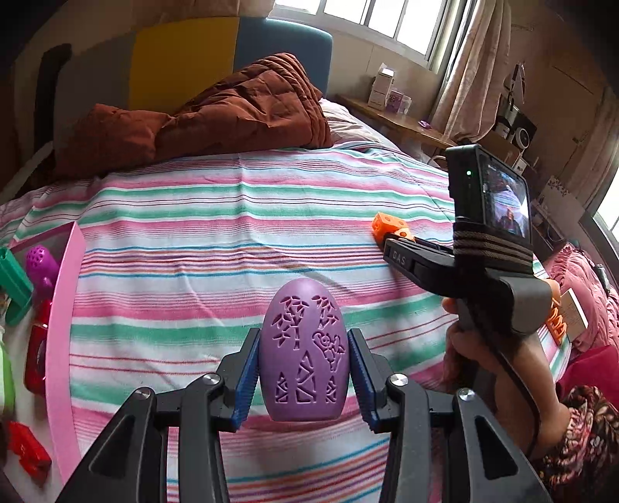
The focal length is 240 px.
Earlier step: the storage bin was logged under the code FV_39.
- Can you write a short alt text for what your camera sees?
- A gripper holds a purple egg-shaped object with cut-out patterns above a striped bedspread.
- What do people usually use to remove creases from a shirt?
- An iron
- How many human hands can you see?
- One
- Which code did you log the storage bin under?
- FV_39
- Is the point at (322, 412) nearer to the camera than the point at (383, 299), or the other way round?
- The point at (322, 412), I think.
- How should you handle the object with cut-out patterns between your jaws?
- Hold it gently but steadily by its sides, without squeezing hard enough to crack it.
